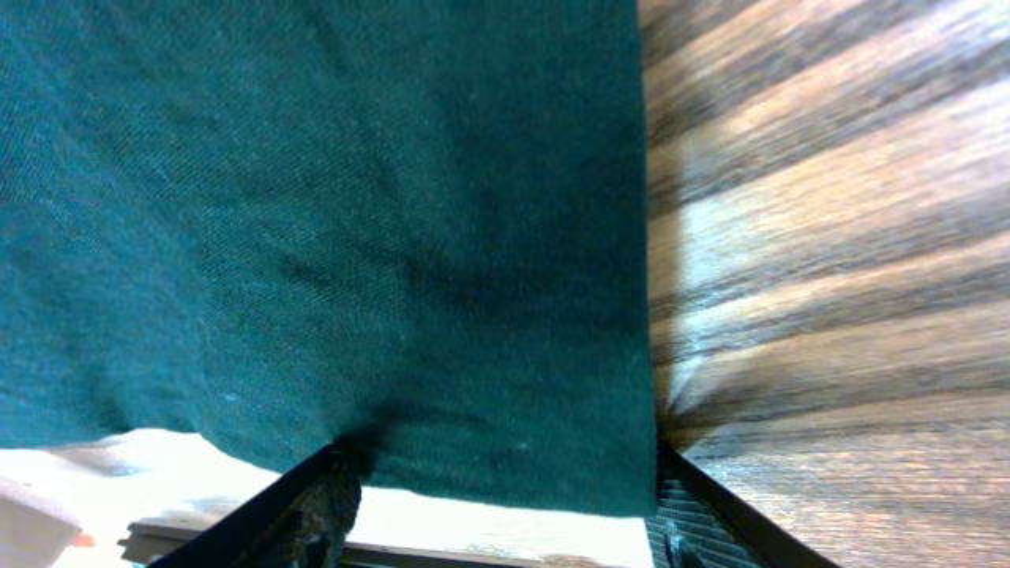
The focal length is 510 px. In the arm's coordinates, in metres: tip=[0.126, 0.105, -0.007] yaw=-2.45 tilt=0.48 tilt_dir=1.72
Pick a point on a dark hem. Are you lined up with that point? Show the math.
Dark hem: pixel (472, 458)
Going straight down, the gripper lands at: (503, 454)
Offset right in the image ≈ -0.007 m
Offset up in the image ≈ -0.006 m
Image right, in the arm's axes = (cos(yaw), sin(yaw)) = (cos(-2.45), sin(-2.45)) = (-0.770, -0.638)
Image up, in the arm's axes = (-sin(yaw), cos(yaw)) = (0.638, -0.770)
Move = offset right × image right + offset up × image up = -0.007 × (-0.770, -0.638) + (-0.006) × (0.638, -0.770) = (0.002, 0.009) m
Goal = tip + move = (0.126, 0.105) + (0.002, 0.009) = (0.128, 0.114) m
Distance to move = √(0.002² + 0.009²) = 0.009 m
Lined up (within 0.02 m)? 0.009 < 0.02, so yes
